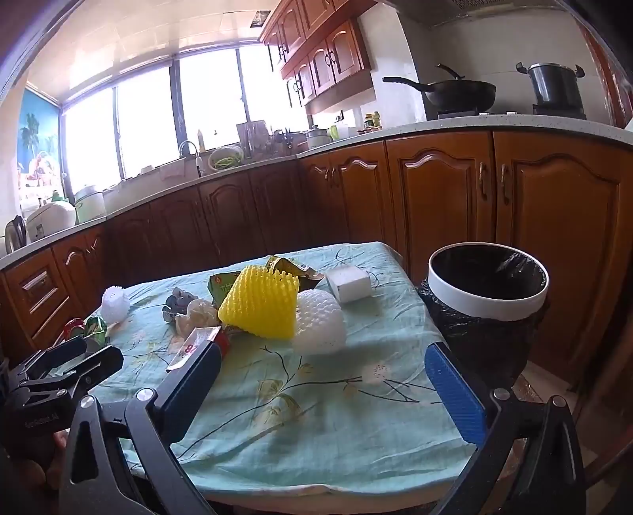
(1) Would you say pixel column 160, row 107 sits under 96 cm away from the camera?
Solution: no
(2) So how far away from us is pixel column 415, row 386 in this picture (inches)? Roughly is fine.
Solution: 8 in
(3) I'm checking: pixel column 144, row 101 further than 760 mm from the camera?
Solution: yes
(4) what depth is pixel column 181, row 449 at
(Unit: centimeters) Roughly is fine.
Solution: 15 cm
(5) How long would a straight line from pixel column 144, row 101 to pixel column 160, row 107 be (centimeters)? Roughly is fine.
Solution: 21 cm
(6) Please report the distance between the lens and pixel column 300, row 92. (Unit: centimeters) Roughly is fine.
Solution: 172 cm
